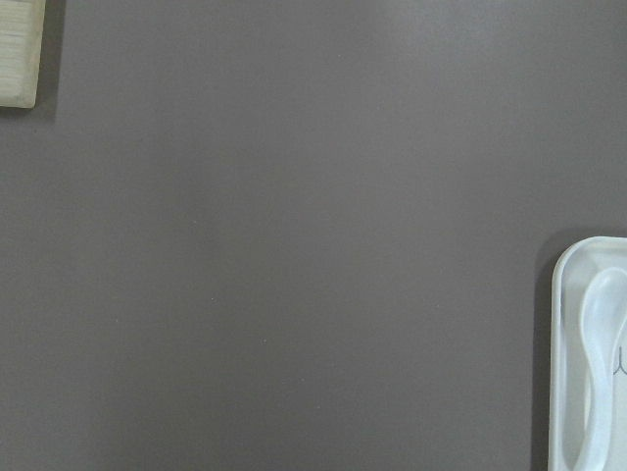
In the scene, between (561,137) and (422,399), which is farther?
(561,137)

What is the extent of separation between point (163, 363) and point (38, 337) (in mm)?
80

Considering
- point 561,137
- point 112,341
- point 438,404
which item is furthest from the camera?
point 561,137

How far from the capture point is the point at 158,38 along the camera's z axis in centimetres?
30.7

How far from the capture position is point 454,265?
320mm

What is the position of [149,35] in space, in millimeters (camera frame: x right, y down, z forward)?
(-111, -136, 306)

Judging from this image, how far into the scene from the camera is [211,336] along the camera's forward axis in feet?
0.983

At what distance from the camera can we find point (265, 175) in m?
0.309

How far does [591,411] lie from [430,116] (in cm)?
23.0

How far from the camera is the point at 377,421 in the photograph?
30.8 cm

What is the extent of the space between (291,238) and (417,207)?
92 millimetres

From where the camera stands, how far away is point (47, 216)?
293mm

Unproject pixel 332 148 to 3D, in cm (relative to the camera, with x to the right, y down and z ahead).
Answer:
(1.3, -6.2, 31.5)

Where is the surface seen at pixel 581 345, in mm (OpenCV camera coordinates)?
(186, 75, 314)

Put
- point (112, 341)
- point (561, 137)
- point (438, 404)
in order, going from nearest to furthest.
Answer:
point (112, 341) → point (438, 404) → point (561, 137)

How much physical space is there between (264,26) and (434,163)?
0.500ft

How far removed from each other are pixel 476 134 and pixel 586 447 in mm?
227

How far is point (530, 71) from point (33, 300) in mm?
378

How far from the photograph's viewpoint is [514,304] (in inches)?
12.72

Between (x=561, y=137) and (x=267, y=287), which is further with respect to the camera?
(x=561, y=137)

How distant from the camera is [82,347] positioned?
29.1 cm

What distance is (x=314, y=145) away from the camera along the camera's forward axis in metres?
0.314

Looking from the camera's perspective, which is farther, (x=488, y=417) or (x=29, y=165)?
(x=488, y=417)
